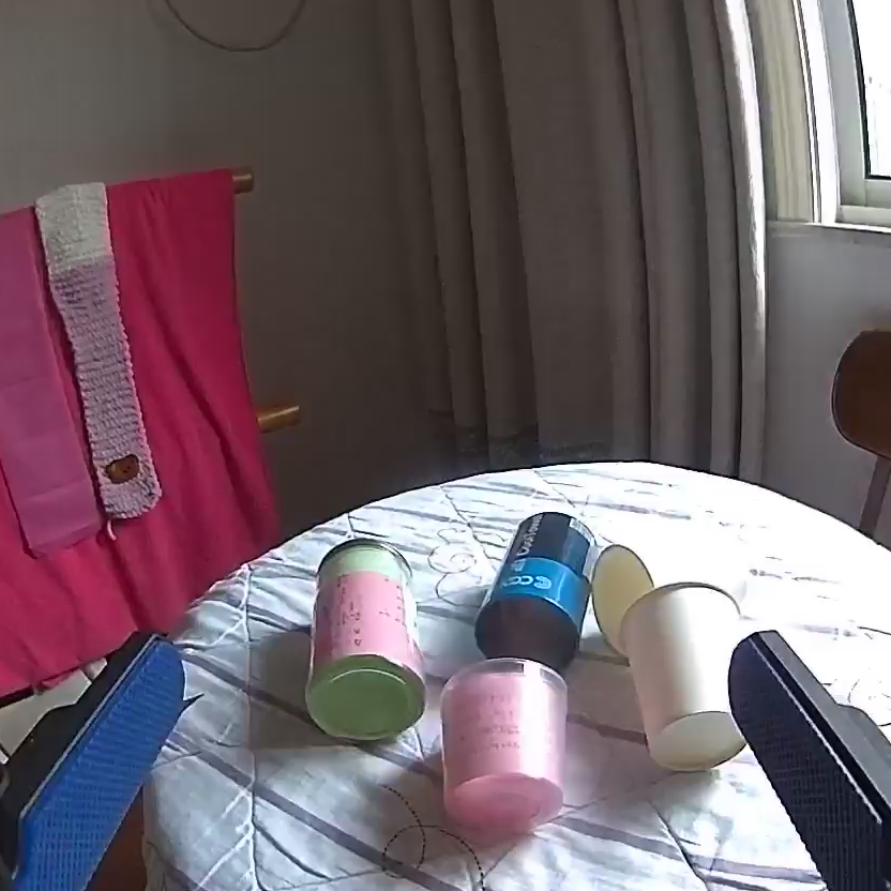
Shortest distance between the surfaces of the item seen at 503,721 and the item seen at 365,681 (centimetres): 3 cm
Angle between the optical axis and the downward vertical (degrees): 69 degrees
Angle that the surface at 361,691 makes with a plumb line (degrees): 3 degrees
